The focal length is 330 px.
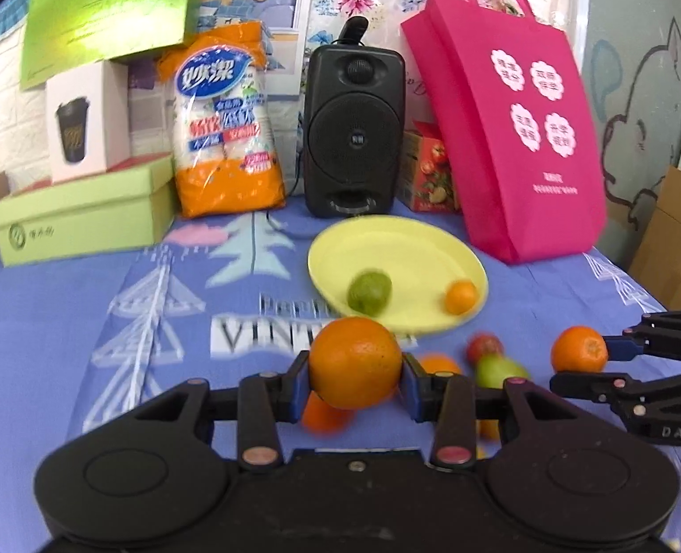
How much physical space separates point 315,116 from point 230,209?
0.162 m

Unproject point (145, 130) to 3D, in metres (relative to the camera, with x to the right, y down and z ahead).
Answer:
(-0.300, -0.221, 0.405)

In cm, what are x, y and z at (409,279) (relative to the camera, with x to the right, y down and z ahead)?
(7.1, 0.3, 33.6)

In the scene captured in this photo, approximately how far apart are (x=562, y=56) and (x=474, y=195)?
1.196 ft

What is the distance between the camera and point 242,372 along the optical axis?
0.728 ft

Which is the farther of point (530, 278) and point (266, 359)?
point (530, 278)

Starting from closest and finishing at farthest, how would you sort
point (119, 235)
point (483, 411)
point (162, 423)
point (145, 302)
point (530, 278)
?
point (162, 423) < point (483, 411) < point (145, 302) < point (119, 235) < point (530, 278)

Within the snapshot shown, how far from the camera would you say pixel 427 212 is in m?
0.471

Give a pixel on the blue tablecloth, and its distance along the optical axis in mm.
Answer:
(122, 341), 226 mm

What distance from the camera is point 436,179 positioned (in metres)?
0.445

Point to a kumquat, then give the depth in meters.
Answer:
(461,297), 0.285 meters

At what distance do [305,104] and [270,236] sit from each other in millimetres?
168

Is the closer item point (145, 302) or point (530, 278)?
point (145, 302)

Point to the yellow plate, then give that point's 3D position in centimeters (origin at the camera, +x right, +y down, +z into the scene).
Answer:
(414, 253), at (8.6, -2.7, 37.8)

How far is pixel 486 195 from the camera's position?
0.359m

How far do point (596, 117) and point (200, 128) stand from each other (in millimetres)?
848

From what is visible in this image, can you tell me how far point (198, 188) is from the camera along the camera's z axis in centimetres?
38.6

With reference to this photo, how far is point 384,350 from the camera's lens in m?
0.130

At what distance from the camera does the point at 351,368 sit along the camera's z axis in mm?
125

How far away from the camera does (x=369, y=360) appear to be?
12.6 cm
